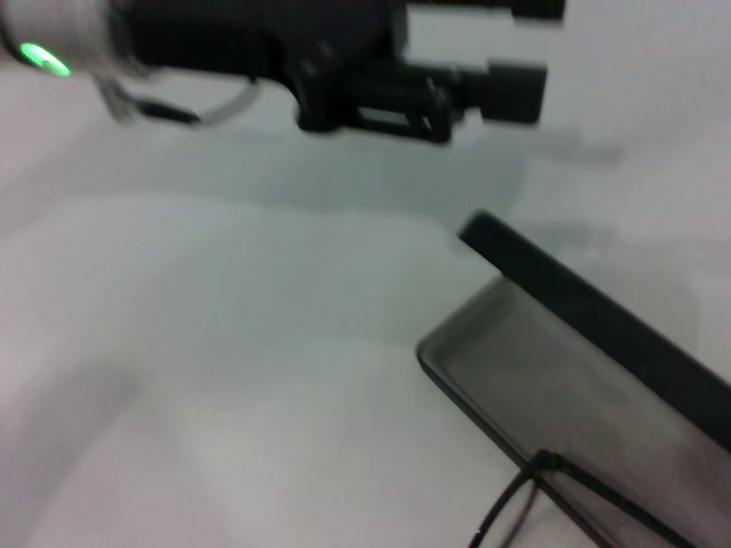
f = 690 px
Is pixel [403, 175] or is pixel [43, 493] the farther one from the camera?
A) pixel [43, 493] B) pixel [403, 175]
B
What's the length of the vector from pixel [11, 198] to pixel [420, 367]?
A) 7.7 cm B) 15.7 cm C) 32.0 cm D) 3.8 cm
C
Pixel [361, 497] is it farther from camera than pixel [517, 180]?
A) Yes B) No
B
